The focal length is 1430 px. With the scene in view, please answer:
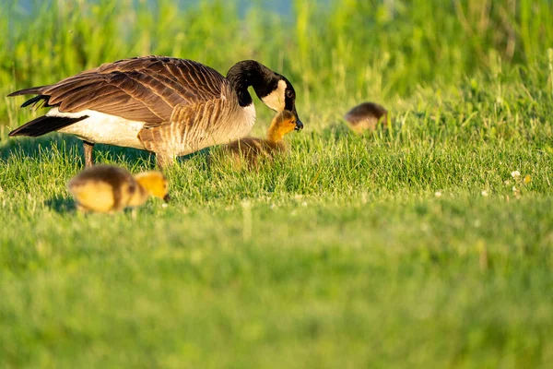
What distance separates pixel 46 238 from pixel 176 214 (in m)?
1.62

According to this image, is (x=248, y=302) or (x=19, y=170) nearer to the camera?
(x=248, y=302)

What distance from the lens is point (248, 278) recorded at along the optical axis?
7270 millimetres

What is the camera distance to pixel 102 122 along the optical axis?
14.0 metres

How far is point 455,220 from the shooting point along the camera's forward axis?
9.19 meters

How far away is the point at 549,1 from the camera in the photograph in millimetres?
23203

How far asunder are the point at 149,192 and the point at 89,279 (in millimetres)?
3604

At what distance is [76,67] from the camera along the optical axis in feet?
72.2

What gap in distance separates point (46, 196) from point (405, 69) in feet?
44.9

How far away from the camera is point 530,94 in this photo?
58.9ft

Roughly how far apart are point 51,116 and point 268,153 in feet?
7.23

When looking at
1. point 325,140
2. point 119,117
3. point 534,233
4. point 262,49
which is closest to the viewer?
point 534,233

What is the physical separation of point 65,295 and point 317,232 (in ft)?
6.38

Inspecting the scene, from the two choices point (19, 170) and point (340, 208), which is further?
point (19, 170)

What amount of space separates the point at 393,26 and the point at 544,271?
1896 centimetres

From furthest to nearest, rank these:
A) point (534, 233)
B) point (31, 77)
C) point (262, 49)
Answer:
point (262, 49)
point (31, 77)
point (534, 233)

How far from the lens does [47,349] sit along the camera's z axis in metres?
6.47

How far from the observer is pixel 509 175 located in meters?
13.0

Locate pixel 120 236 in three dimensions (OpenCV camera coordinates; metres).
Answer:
(-0.97, 0.32, 8.94)

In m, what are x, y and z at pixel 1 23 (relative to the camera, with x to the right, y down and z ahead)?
(-3.93, -2.30, 20.50)

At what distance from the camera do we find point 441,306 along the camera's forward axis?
6.73 meters

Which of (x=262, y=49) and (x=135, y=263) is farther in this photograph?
(x=262, y=49)

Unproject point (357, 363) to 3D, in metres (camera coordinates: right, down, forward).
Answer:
(0.33, 0.74, 5.95)
